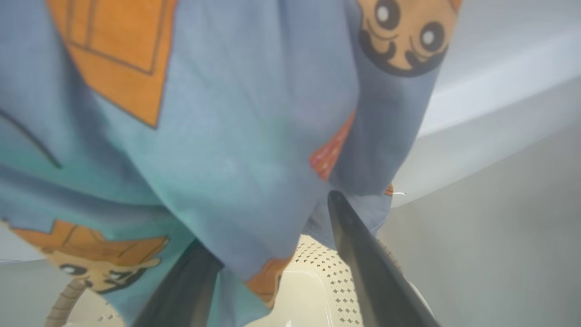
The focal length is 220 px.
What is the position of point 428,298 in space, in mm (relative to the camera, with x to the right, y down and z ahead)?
(213, 217, 332)

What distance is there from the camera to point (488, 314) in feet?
1.114

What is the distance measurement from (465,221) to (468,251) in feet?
0.182

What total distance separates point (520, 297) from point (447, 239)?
0.162 meters

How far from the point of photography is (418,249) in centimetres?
36.7

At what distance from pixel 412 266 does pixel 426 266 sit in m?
0.026

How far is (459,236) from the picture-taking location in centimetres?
39.5

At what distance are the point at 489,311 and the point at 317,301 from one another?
0.299 metres

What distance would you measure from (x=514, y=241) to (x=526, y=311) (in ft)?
0.403

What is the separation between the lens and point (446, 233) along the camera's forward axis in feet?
1.288

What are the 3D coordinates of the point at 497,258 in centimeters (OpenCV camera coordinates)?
(38.1, 18.6, 39.1)

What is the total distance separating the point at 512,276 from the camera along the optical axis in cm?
37.8

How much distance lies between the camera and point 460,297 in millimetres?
344

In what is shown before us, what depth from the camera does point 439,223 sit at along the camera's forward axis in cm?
39.9

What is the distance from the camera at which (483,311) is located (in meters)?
0.341

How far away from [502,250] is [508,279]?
0.051 metres

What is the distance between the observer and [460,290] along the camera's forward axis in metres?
0.350

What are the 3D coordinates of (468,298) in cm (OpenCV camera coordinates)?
(29.0, 23.0, 34.6)
